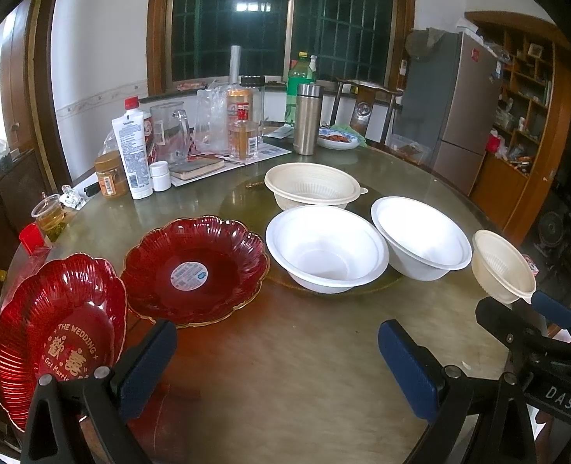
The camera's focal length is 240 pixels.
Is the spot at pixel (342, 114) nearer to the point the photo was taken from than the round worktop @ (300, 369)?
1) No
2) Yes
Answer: 1
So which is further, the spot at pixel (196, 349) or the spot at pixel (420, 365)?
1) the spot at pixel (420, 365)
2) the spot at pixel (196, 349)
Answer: 2
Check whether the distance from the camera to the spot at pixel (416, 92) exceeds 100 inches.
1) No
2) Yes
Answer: 1
